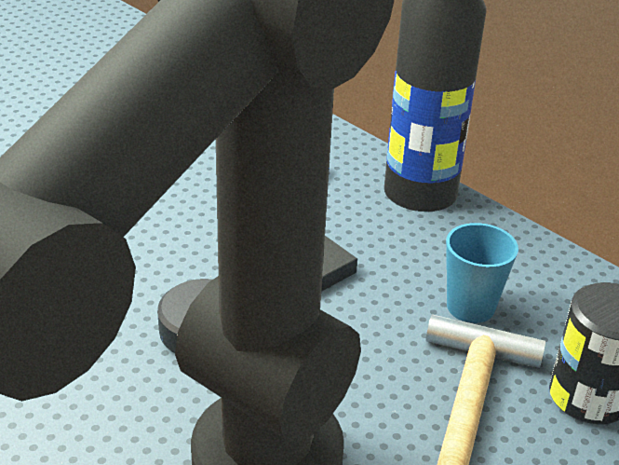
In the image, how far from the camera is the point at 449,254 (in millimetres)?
923

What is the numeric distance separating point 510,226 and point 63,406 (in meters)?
0.531

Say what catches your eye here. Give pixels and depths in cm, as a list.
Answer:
- cup (477, 280): 91.4 cm
- hammer (468, 405): 83.1 cm
- can (602, 352): 79.9 cm

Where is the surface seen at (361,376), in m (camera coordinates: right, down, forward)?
(0.048, 0.134, 0.890)

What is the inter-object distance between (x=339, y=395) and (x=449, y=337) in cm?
21.1

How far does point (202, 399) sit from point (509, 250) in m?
0.330

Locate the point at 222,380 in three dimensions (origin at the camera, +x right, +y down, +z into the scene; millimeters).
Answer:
(-63, 107, 695)

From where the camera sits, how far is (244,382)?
2.237ft

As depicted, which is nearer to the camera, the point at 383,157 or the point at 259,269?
the point at 259,269

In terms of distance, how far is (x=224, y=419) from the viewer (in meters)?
0.748

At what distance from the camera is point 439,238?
106.8 centimetres

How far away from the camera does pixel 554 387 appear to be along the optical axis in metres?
0.864

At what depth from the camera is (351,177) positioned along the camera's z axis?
1160 millimetres

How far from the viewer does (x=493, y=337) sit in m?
0.902

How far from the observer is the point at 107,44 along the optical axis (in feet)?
4.660

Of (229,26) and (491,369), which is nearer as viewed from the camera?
(229,26)

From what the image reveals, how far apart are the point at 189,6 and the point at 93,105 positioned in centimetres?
7.4

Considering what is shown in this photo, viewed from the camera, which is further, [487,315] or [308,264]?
[487,315]
